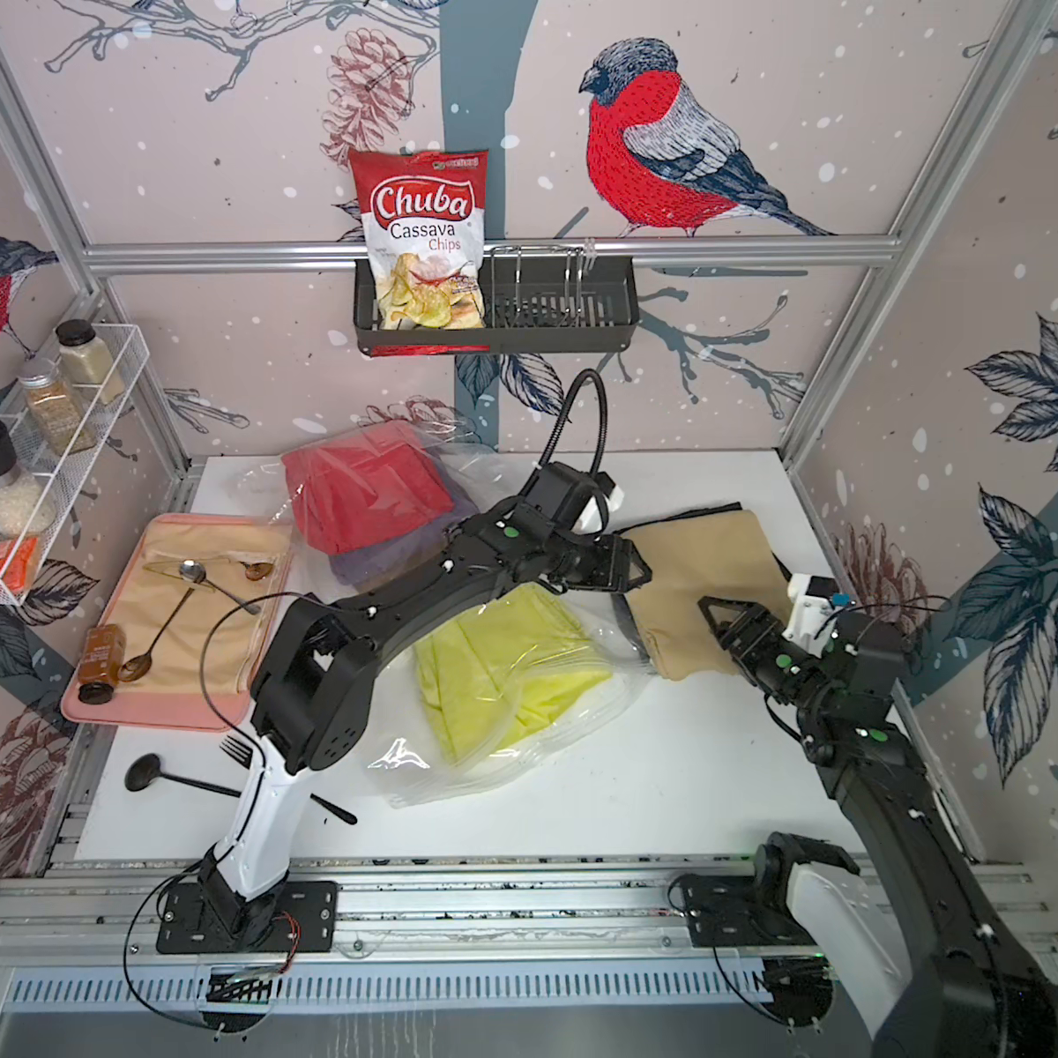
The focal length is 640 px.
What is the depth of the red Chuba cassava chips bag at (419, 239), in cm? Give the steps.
Edges: (419, 149), (419, 329)
Physical size ≈ 23.0 cm
Size in the image = 329 − 149 = 180 px
Depth = focal length × physical size / size in the image = 640 × 23.0 / 180 = 81.8 cm
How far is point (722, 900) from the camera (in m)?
0.747
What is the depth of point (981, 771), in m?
0.837
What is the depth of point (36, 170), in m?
0.835
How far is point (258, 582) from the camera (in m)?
1.041
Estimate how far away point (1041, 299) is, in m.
0.718
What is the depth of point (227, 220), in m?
0.926
